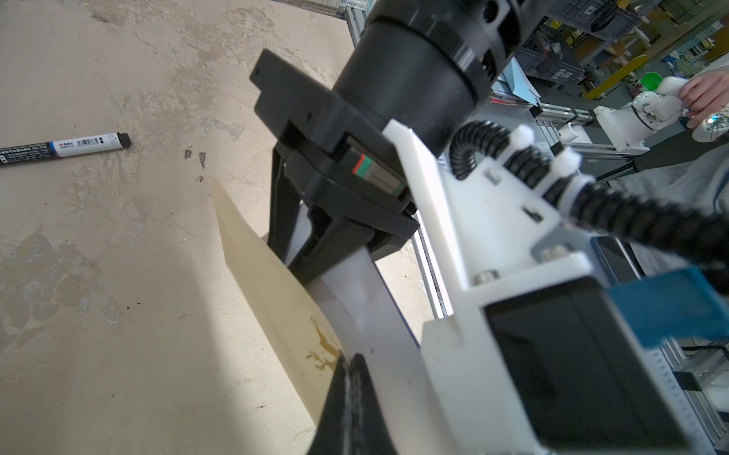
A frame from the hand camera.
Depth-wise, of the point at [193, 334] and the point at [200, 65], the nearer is the point at [193, 334].
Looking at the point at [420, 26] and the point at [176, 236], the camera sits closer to the point at [420, 26].
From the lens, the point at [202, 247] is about 28.9 cm away.
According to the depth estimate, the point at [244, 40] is 42.0 cm from the camera.
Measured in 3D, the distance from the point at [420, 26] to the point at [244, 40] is 44.5 cm.
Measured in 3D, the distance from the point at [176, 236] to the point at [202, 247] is 2.9 cm.
